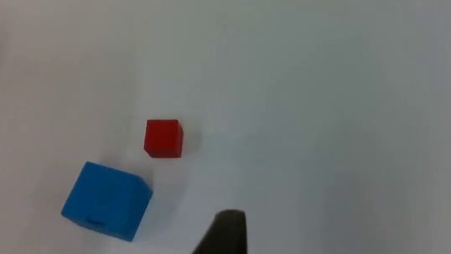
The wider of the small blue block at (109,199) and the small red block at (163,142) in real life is the small blue block.
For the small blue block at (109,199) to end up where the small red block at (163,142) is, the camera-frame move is 35 mm to the right, 44 mm up and 47 mm forward.
